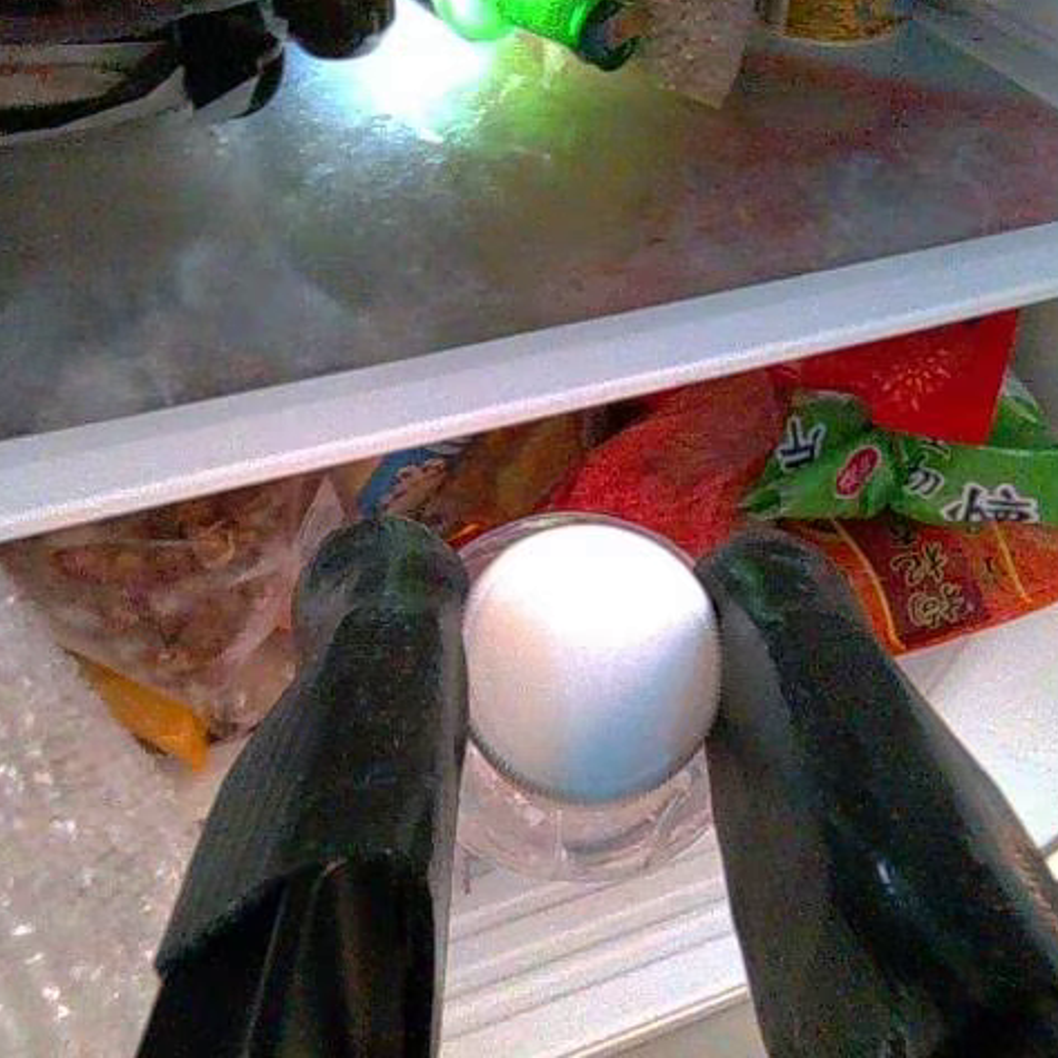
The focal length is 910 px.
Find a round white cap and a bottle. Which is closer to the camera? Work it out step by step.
Round white cap: pixel (591, 631), depth ≈ 9.1 cm
Bottle: pixel (596, 27), depth ≈ 35.6 cm
Depths: 9.1 < 35.6
Answer: round white cap
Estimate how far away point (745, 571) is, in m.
0.089
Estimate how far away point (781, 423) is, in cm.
36.4
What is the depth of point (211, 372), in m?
0.255
